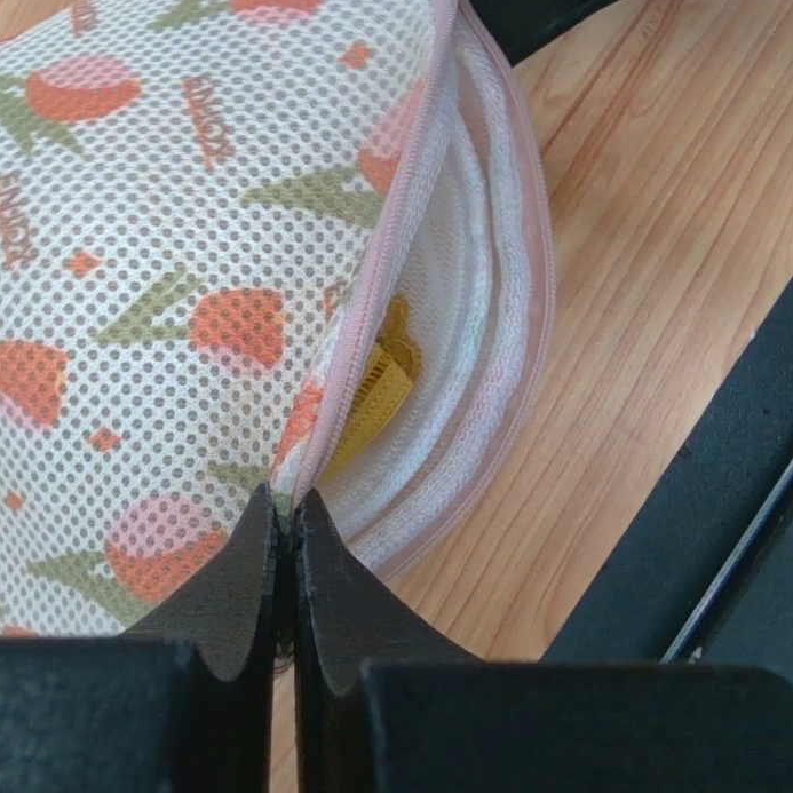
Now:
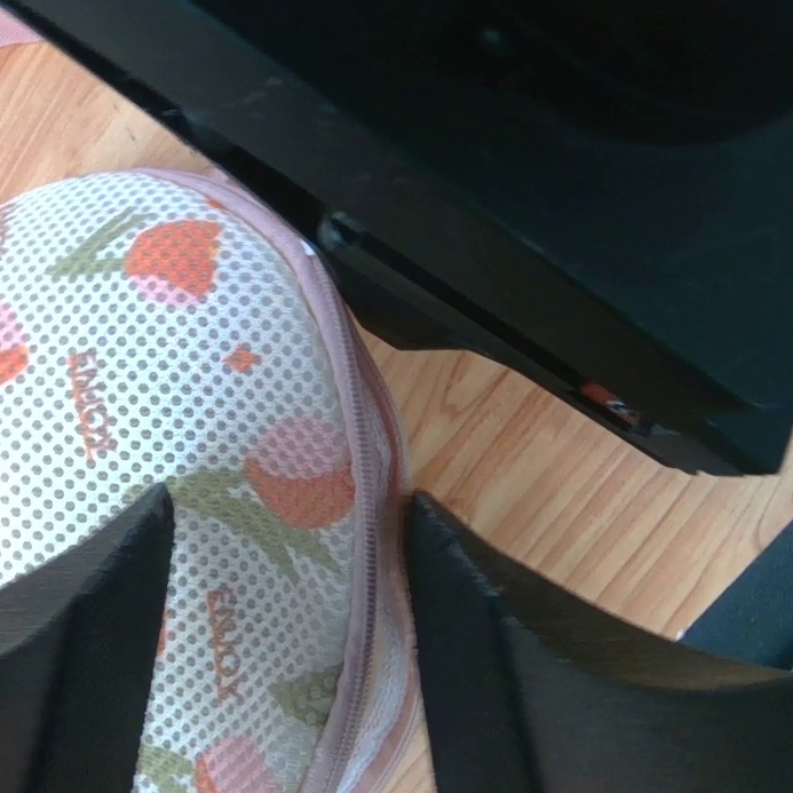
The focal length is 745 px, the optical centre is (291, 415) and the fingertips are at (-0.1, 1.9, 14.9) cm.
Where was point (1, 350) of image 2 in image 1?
[110, 87]
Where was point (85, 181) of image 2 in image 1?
out of view
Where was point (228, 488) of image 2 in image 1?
[341, 183]
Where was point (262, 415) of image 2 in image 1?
[376, 105]
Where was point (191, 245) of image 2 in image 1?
out of view
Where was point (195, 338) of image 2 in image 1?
[309, 45]
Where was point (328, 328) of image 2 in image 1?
[436, 6]
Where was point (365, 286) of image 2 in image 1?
out of view
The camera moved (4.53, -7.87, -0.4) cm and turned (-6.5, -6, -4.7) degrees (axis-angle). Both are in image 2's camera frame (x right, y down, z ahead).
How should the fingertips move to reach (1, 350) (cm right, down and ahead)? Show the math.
Same point in image 1: (110, 87)
Lens distortion: small
Corrected for the turn = (110, 87) rotated by (6.5, 6, 4.7) degrees = (214, -24)
Parallax in y = -24 - 350 = -374 px
Pixels from centre = -24 - 415 = -439 px
Depth = (focal length * move down - pixels from centre * move ahead) / parallax = (745 * (-7.87) - (-439) * (-0.4)) / (-374) = (-5863.15 - 175.6) / (-374) = -6038.75 / (-374) = 16.1 cm
Right of the camera = (x - centre x) * depth / focal length = (1 - 291) * 16.1 / 745 = -6.3 cm
Down from the camera = (y - centre y) * depth / focal length = (350 - 415) * 16.1 / 745 = -1.4 cm
From the fingertips = (right, down, depth) - fingertips = (-6.3, -1.4, 16.1) - (-0.1, 1.9, 14.9) = (-6.2, -3.3, 1.2) cm
Would the fingertips close on that exact spot? no
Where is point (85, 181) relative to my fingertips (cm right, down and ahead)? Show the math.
Same point in image 1: out of view, so can't triangulate
Depth by eye ~ 16.7 cm
Right of the camera = (x - centre x) * depth / focal length = (85 - 291) * 16.7 / 745 = -4.6 cm
Down from the camera = (y - centre y) * depth / focal length = (181 - 415) * 16.7 / 745 = -5.2 cm
From the fingertips = (right, down, depth) - fingertips = (-4.6, -5.2, 16.7) - (-0.1, 1.9, 14.9) = (-4.5, -7.1, 1.8) cm
Would the fingertips close on that exact spot? no
